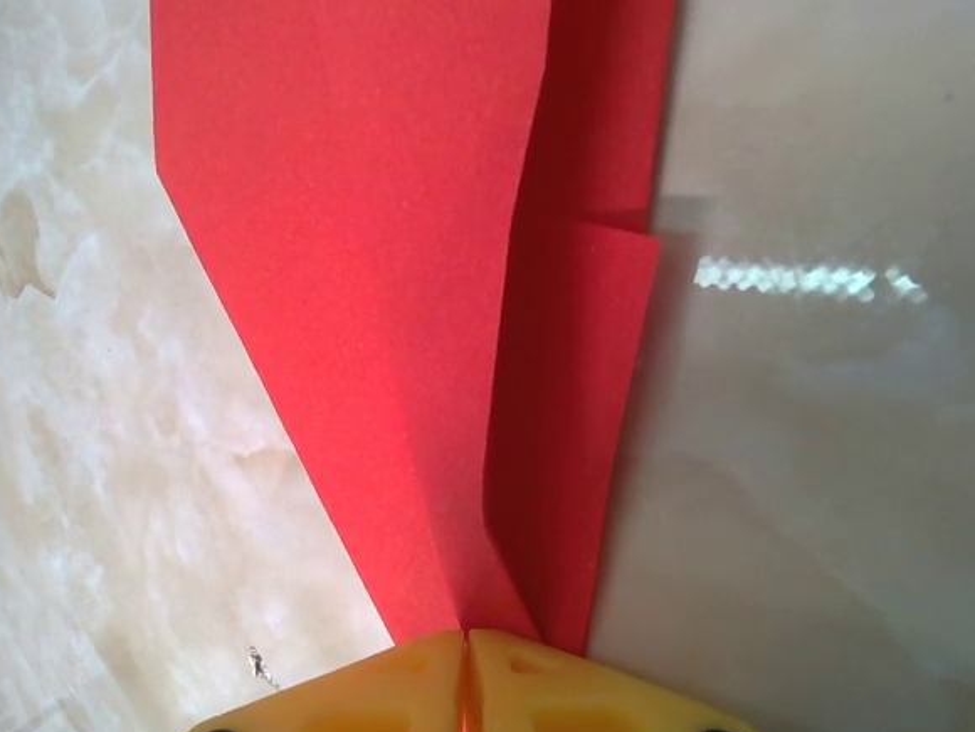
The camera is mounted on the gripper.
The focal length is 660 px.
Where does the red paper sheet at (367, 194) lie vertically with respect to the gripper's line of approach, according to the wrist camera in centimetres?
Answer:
up by 6.1
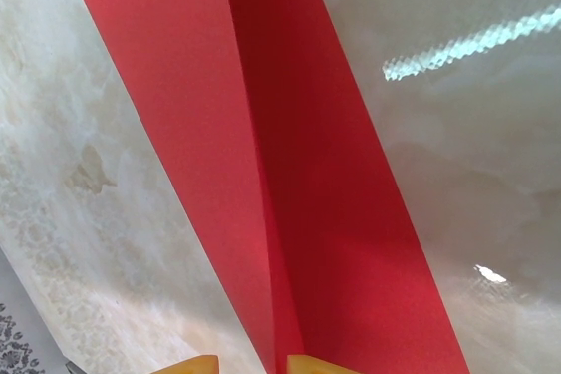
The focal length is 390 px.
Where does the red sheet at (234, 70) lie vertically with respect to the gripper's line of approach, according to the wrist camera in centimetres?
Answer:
up by 6.4
